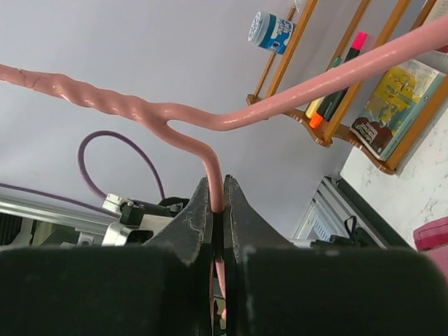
[request] How far away from the viewer does the book at (405, 88) sit (cm)?
[reply] Around 64.0 cm.
[request] Give an estimate of the overall length of the book at (405, 88). Report lengths in cm.
[reply] Around 19.4 cm.
